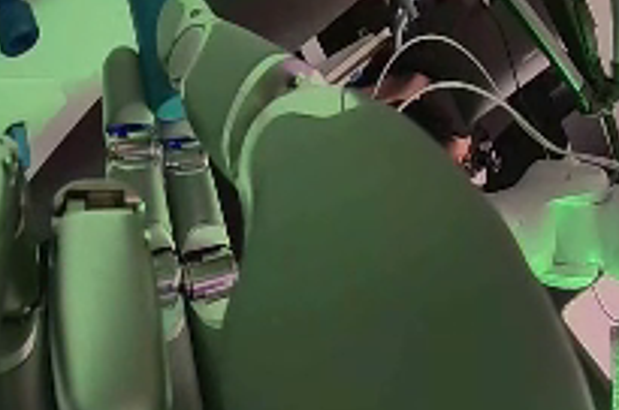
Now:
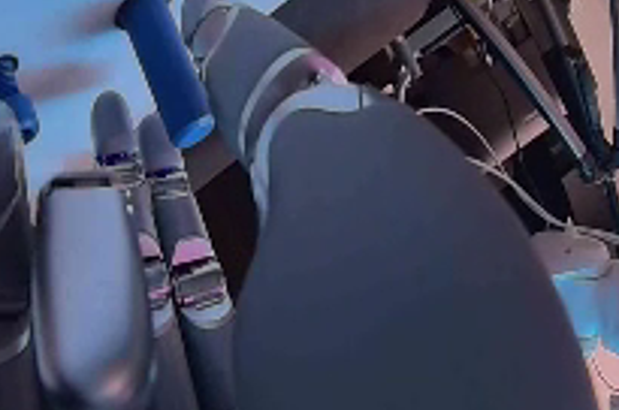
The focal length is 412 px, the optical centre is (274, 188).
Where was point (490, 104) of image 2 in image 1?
[490, 44]
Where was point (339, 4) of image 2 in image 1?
out of view
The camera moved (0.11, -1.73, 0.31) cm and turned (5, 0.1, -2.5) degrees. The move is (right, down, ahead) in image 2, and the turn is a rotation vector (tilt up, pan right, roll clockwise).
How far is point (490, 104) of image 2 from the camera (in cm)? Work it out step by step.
Match in image 1: (490, 44)
Lens distortion: too large to triangulate
Depth by eye ≈ 129.9 cm
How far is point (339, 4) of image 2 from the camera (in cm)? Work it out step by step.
Match in image 1: out of view, so can't triangulate
Depth by eye ≈ 28.0 cm
